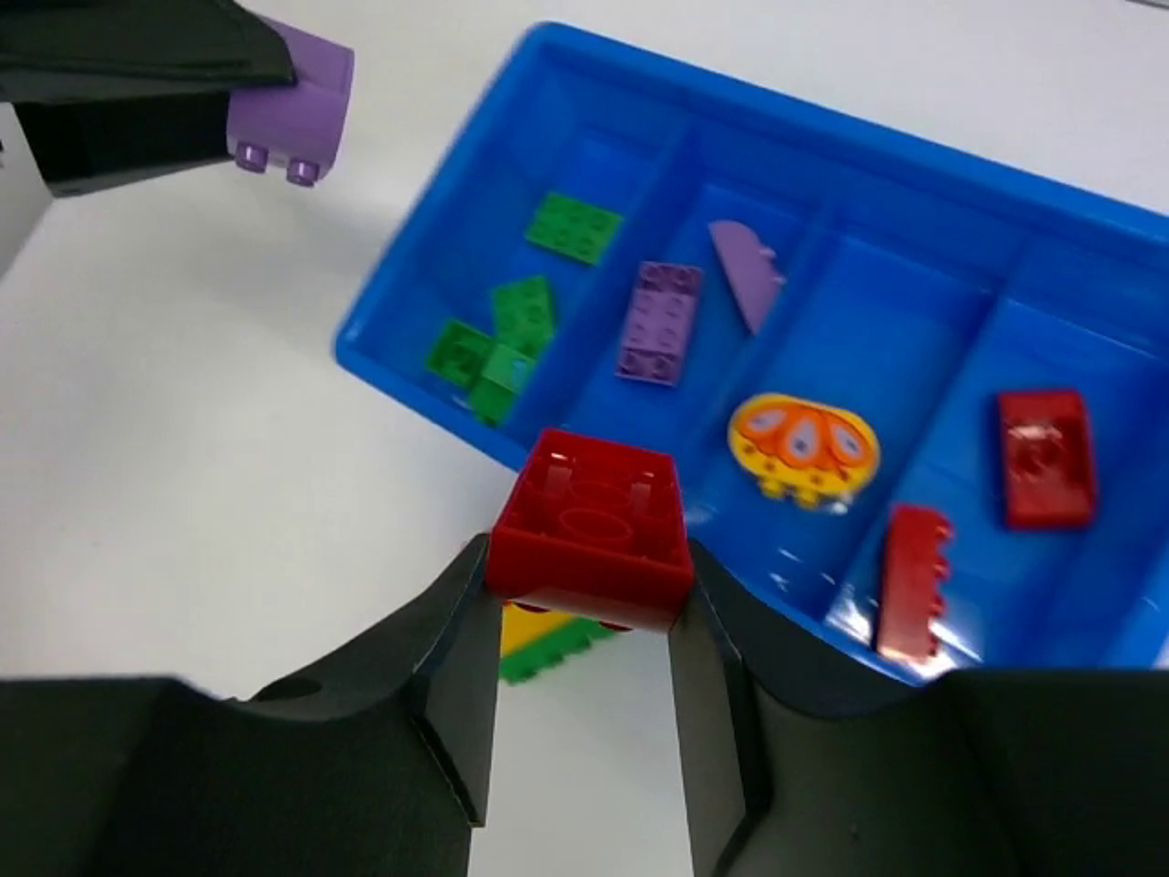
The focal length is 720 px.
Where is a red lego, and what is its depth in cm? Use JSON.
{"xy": [590, 530], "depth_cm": 13.3}
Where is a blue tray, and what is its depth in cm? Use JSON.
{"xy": [956, 278], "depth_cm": 34.2}
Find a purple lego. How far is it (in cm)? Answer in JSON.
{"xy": [289, 126], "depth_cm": 21.9}
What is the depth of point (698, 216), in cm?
39.2
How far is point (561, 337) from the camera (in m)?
0.340
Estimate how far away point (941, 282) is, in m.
0.346
